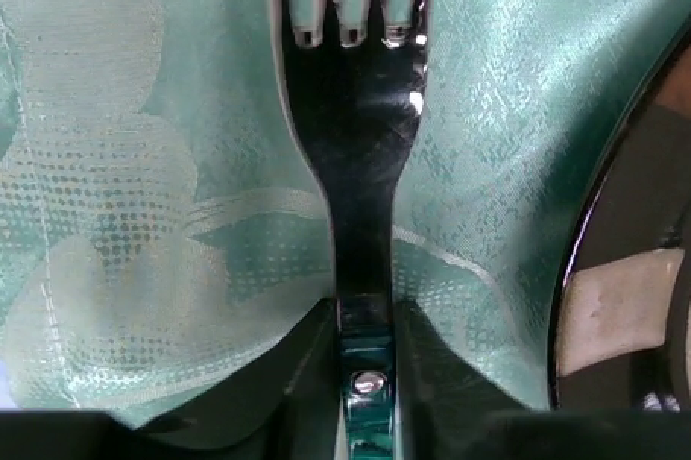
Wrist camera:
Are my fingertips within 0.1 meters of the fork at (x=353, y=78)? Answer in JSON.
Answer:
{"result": true}
